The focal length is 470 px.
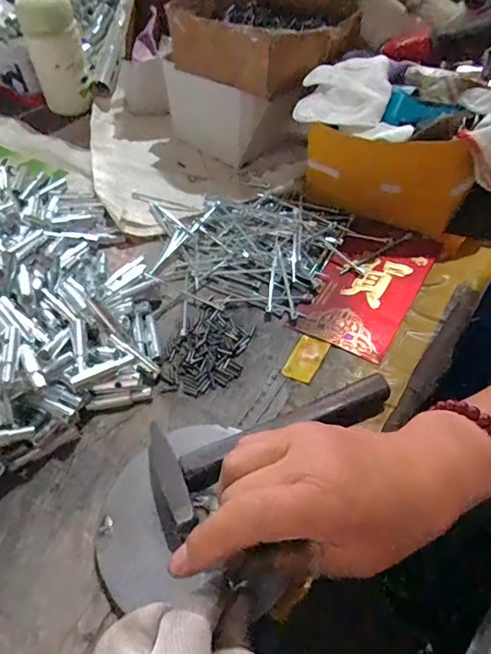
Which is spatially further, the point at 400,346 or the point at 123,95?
the point at 123,95

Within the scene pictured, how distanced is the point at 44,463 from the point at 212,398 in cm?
12.8

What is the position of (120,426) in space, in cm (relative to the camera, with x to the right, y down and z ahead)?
(-9.4, 7.5, 35.5)

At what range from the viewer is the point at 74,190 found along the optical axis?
0.547 m

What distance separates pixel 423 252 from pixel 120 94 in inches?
18.52

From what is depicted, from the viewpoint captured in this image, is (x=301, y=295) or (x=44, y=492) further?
(x=301, y=295)

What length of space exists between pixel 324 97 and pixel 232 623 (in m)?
0.434

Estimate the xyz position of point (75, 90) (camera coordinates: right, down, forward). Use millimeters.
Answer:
(-230, -321, 631)

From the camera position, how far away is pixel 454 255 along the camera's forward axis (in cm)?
45.7

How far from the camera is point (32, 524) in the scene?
310 millimetres

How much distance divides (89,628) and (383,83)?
1.613 feet

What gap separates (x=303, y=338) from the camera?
0.395 m

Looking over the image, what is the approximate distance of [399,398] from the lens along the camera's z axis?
35.4cm

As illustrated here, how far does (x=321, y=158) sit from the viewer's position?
0.471 meters

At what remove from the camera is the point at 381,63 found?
460mm

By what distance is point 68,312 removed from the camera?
1.276ft

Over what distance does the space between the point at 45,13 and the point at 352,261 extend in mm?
468

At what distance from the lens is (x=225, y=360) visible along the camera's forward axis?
1.256 ft

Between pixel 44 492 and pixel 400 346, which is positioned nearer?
pixel 44 492

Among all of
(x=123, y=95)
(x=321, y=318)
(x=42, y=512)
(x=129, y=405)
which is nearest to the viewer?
(x=42, y=512)

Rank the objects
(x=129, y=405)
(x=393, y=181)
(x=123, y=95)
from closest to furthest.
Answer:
1. (x=129, y=405)
2. (x=393, y=181)
3. (x=123, y=95)

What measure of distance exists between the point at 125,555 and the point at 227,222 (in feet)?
1.053

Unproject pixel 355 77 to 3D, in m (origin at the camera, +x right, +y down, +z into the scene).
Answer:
(0.108, -0.245, 0.453)
